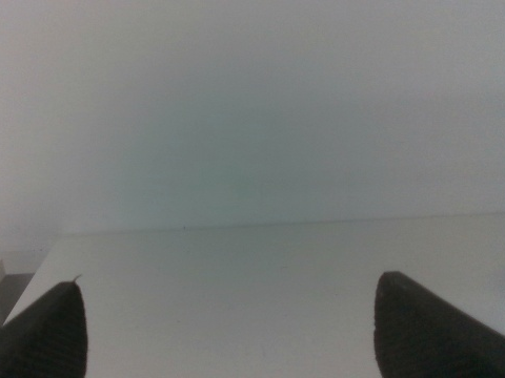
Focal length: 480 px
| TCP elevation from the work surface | 21.3 cm |
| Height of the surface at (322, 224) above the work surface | 0.0 cm |
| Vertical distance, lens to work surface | 28.2 cm |
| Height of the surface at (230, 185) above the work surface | 6.0 cm |
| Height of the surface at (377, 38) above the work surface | 24.0 cm |
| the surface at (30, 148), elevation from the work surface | 12.7 cm |
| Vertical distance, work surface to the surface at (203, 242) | 0.0 cm |
